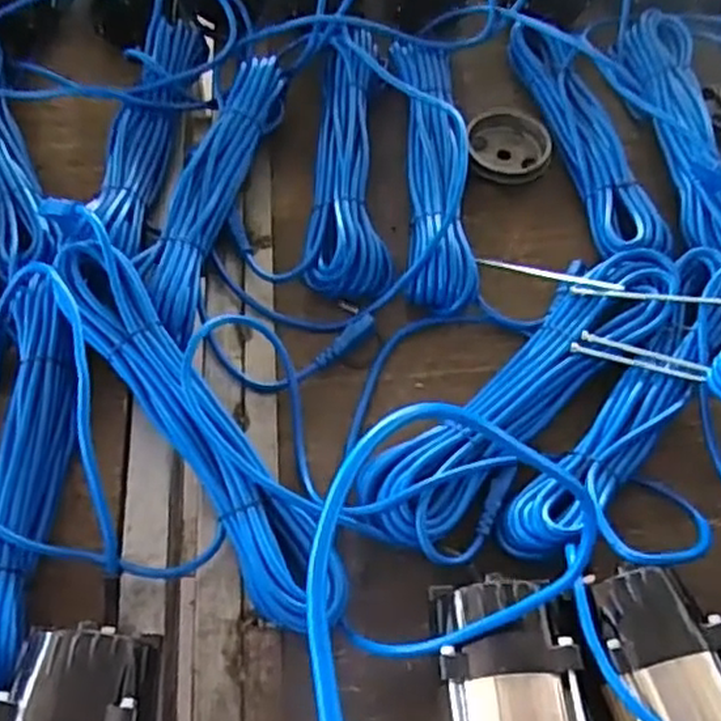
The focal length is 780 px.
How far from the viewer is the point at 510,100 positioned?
868 mm

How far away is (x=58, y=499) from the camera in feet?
1.960

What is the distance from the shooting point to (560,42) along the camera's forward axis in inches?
33.84

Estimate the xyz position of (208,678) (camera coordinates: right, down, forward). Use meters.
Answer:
(-0.105, 0.220, 0.539)

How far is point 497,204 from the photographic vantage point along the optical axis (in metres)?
0.807

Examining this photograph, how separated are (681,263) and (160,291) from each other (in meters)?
0.463

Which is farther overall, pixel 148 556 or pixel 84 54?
pixel 84 54

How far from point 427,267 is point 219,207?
20.6 centimetres

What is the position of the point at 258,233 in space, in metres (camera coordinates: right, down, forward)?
(-0.100, -0.125, 0.765)

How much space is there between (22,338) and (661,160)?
25.31 inches

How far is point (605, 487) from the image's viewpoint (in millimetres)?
585

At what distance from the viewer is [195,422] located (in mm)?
583

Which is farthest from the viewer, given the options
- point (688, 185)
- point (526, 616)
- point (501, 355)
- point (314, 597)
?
point (688, 185)

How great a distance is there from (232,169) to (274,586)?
0.405 m

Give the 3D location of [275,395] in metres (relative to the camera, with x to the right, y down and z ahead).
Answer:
(-0.072, 0.030, 0.663)

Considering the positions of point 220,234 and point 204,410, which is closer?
point 204,410

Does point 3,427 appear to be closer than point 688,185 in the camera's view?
Yes

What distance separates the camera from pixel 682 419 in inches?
25.62

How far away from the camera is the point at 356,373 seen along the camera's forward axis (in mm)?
683

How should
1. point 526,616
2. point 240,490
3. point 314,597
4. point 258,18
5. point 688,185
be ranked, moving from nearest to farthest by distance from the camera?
point 314,597
point 526,616
point 240,490
point 688,185
point 258,18

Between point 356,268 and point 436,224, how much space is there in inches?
3.27

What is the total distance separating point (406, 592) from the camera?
58.2cm

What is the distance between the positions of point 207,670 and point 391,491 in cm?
17.9
